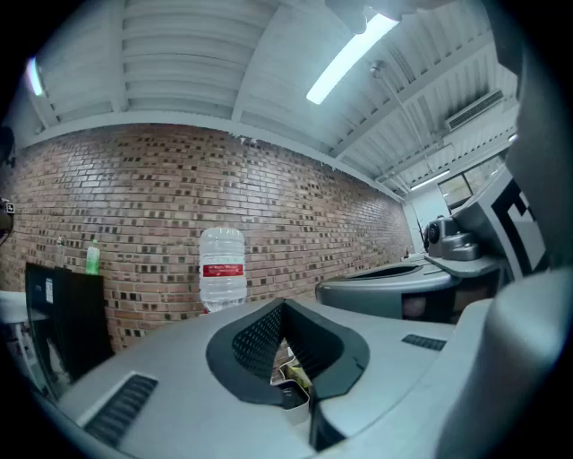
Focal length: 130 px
Question: How far from the camera would you say point x=226, y=272 is? Answer in a sentence.
Answer: From the viewpoint of this photo, point x=226, y=272 is 0.59m away.

Question: Tell me how far into the scene point x=289, y=202 sits, measured from the camera. Answer in a sentence.
Answer: Point x=289, y=202 is at a depth of 1.39m.

Question: Depth to point x=279, y=116, please. Answer in a sentence.
Answer: Seen from the camera, point x=279, y=116 lies at a depth of 1.41m.

Question: When you look at this photo, can you tell me which of the two, point x=356, y=153 or point x=205, y=253, is positioned farther away from the camera that took it? Answer in a sentence.
Answer: Out of point x=356, y=153 and point x=205, y=253, the one further from the camera is point x=356, y=153.

Question: how far is point x=226, y=146 from point x=205, y=253 in real life
Answer in a sentence.
Answer: The Euclidean distance from point x=205, y=253 to point x=226, y=146 measures 1.25m.

Question: From the camera, how far is point x=226, y=146? Answer in a sentence.
Answer: Point x=226, y=146 has a depth from the camera of 1.30m.

